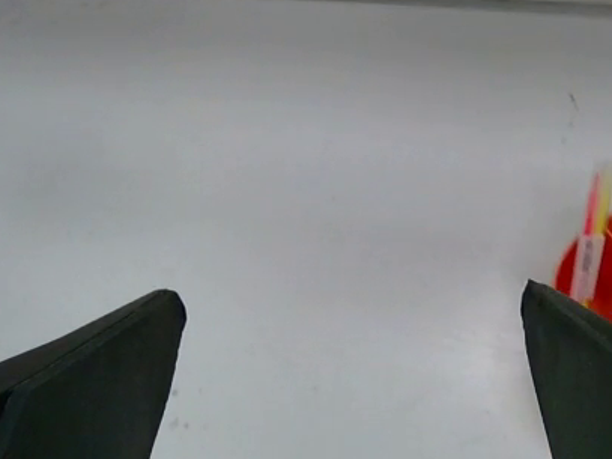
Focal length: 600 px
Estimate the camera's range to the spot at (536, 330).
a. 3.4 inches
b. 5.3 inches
b
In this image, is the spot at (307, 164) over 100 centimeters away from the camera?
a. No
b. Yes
a
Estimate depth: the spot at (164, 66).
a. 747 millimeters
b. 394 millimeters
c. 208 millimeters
a
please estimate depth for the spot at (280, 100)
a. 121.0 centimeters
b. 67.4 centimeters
b
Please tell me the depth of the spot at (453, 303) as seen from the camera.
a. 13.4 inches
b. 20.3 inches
b
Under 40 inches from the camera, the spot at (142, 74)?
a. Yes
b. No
a
